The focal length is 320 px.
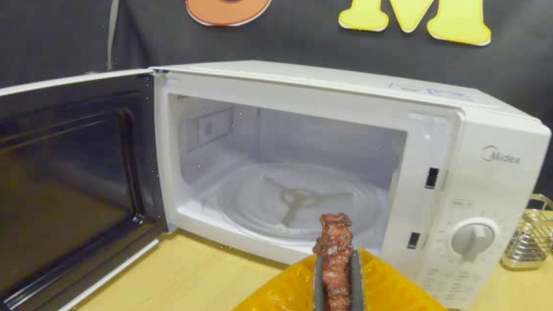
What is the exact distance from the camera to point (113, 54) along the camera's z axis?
2.641 ft

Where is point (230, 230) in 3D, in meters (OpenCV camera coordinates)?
(-0.062, 0.112, 0.398)

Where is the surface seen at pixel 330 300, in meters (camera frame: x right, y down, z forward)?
(0.019, 0.064, 0.107)

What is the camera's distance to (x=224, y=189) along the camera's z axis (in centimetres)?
50.0

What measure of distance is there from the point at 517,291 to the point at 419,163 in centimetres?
27.1

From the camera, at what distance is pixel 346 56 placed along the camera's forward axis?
2.243 ft

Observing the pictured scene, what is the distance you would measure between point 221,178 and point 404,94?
1.181 feet

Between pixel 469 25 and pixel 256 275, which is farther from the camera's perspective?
pixel 469 25

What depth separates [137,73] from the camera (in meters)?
0.335

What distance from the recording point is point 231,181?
20.65 inches

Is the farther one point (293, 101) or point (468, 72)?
point (468, 72)

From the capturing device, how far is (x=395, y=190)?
284 mm

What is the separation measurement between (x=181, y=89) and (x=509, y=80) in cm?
65.2

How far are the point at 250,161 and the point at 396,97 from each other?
1.273 feet

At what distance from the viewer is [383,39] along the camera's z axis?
63.7 centimetres

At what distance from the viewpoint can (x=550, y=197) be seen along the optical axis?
0.529 metres

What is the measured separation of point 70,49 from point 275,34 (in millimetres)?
597

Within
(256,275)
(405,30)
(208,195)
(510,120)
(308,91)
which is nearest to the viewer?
(510,120)

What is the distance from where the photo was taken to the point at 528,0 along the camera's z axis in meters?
0.447

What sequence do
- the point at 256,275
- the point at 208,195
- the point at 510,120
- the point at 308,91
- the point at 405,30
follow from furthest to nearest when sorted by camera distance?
the point at 405,30
the point at 208,195
the point at 256,275
the point at 308,91
the point at 510,120

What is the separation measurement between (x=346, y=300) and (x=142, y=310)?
28.9 centimetres

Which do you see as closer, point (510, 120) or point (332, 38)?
point (510, 120)

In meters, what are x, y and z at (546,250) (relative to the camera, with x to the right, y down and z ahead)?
(0.413, 0.186, 0.333)
